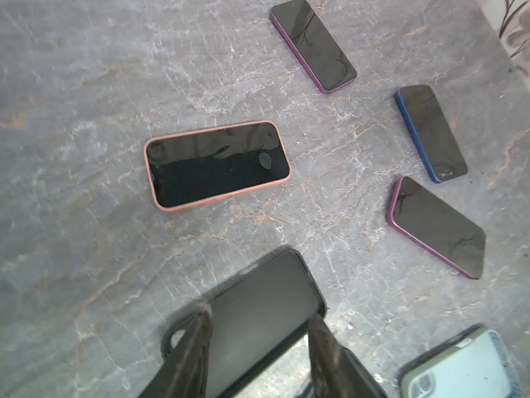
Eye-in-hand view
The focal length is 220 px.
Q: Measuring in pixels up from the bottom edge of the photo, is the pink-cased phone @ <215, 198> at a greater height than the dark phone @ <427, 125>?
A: no
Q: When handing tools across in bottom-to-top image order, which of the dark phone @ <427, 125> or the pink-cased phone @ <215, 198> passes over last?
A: the dark phone
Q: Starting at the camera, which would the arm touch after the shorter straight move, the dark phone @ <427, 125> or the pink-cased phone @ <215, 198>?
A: the pink-cased phone
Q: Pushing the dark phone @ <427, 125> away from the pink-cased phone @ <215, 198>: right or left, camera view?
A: right
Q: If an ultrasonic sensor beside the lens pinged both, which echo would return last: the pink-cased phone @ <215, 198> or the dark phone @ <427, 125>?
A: the dark phone
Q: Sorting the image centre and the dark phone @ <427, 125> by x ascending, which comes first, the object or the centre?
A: the centre
